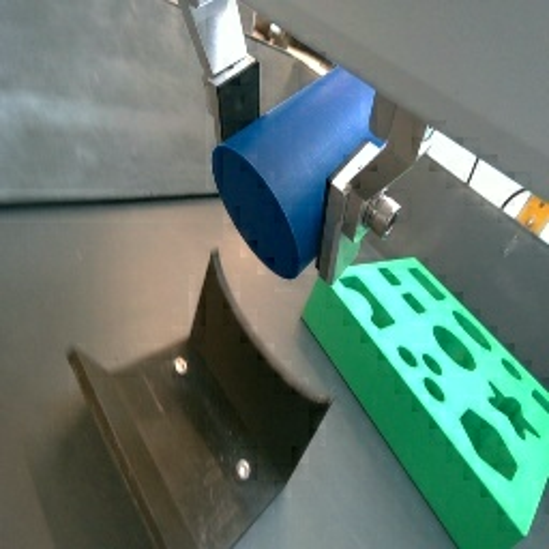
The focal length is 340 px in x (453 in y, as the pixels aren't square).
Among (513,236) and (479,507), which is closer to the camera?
(479,507)

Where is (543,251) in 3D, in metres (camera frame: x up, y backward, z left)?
(0.024, -0.477, -0.396)

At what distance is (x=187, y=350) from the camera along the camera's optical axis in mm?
276

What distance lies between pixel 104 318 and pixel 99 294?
21mm

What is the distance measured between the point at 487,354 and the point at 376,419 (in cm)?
18.1

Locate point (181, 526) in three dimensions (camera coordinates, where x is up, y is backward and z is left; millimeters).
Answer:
(-105, -185, 48)

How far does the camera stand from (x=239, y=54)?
0.135 m

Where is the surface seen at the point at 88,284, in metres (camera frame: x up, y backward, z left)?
(-0.006, -0.288, 0.155)

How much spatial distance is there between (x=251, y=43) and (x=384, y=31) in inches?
22.72

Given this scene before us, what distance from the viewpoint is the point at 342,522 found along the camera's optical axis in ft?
0.797

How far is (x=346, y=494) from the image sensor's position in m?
0.259

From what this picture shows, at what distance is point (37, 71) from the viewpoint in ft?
1.071

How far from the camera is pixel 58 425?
20.7cm

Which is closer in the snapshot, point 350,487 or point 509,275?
point 350,487

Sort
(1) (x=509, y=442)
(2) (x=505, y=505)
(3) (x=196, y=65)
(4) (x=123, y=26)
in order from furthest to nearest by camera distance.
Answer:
(3) (x=196, y=65) → (4) (x=123, y=26) → (1) (x=509, y=442) → (2) (x=505, y=505)

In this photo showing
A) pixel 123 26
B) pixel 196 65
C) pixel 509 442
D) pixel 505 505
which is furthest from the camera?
pixel 196 65

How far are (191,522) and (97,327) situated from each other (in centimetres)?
13.8

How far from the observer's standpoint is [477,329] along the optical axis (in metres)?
0.439

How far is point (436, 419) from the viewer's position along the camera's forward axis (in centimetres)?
27.8

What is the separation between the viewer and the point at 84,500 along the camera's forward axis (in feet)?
0.615

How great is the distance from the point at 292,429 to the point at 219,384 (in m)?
0.070

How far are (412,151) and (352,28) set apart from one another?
0.034 m
